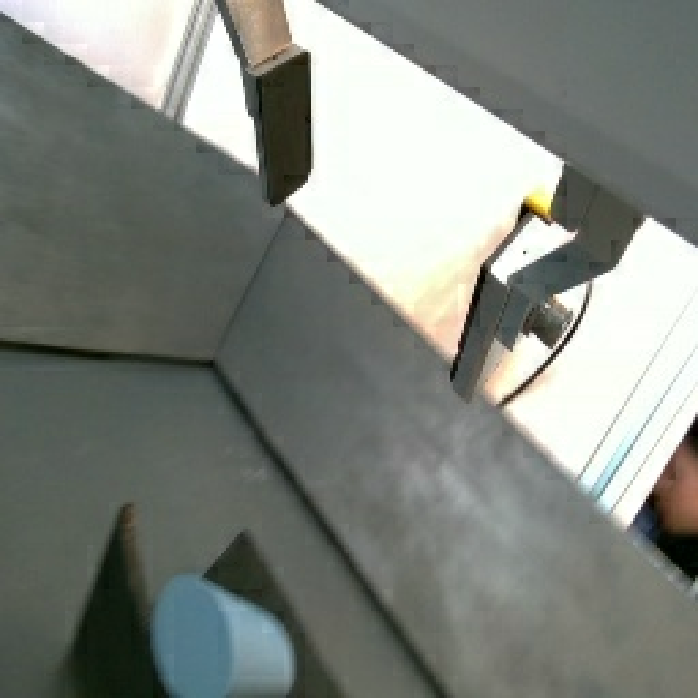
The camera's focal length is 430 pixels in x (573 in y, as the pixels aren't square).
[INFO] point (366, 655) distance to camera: 32.8 centimeters.
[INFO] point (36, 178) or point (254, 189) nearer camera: Point (36, 178).
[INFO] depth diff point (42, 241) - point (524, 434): -8.6 centimeters.
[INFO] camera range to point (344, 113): 68.6 centimeters.
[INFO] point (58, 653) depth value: 21.3 centimeters.
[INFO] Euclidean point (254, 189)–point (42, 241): 27.6 centimeters.
